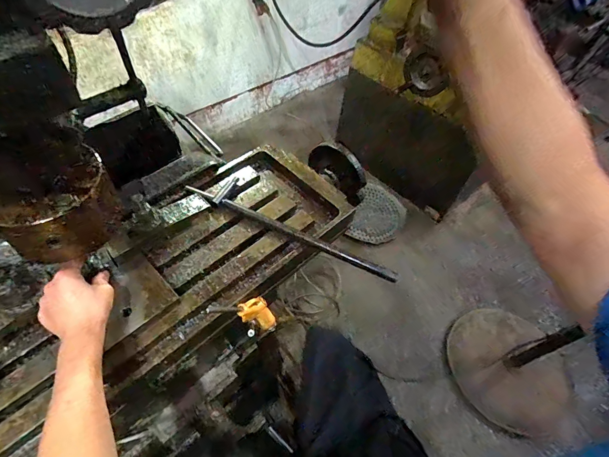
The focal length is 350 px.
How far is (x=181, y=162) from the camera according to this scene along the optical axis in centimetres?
63.9

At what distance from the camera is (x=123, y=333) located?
45.3 centimetres

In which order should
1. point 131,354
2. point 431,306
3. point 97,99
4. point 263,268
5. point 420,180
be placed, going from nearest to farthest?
point 97,99 < point 131,354 < point 263,268 < point 431,306 < point 420,180

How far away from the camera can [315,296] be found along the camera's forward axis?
1461 mm

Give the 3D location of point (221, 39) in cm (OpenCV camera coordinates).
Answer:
(-40.1, -91.5, 169.1)

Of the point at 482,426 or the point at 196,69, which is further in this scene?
the point at 196,69

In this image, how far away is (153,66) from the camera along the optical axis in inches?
59.44

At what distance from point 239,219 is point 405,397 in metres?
1.09

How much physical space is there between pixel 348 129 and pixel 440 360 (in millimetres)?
1211

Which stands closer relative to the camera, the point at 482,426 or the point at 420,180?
the point at 482,426

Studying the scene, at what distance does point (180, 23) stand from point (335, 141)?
995 millimetres

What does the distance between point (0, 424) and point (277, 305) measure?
3.577 ft

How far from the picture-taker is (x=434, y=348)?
1.50 meters

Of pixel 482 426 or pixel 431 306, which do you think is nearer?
pixel 482 426

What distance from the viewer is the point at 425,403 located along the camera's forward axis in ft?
4.32

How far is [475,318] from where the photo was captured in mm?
1518

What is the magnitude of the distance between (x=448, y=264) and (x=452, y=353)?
396 millimetres

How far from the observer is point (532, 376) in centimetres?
126.2

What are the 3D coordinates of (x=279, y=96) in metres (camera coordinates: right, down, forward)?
(-0.158, -0.827, 2.201)

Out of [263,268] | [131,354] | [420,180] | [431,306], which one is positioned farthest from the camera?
[420,180]

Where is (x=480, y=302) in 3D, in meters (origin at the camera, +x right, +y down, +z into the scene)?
(0.777, 0.328, 1.600)

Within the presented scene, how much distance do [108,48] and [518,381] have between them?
1.99 m

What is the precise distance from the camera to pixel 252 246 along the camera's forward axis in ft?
1.88
